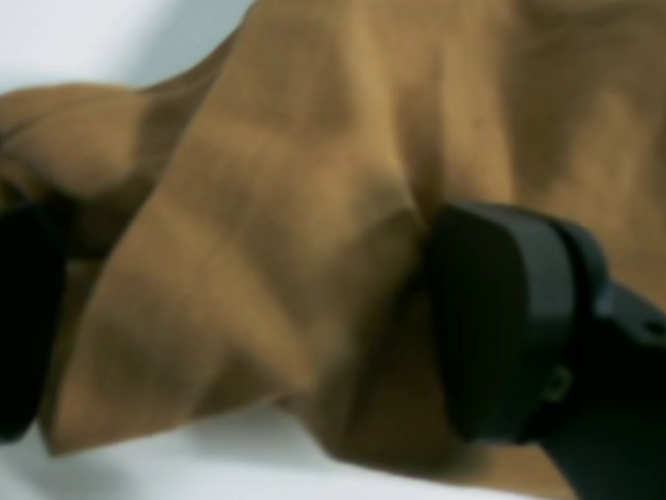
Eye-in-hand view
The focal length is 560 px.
Question: Judging by depth only, is point x=516, y=245 nearer to the viewer than point x=255, y=261? Write 1 for yes and 0 for no.
Answer: 1

Question: Which object has the greater depth, point x=462, y=491 or point x=247, y=323? Tell me briefly.
Answer: Point x=462, y=491, by depth.

Question: Please estimate how far point x=247, y=323 lies from point x=543, y=355. In millimeters, please. Answer in a sentence.
Answer: It's about 49mm.

Question: point x=571, y=31 vs point x=543, y=355, which is further away
Answer in a sentence.
Answer: Point x=571, y=31 is farther.

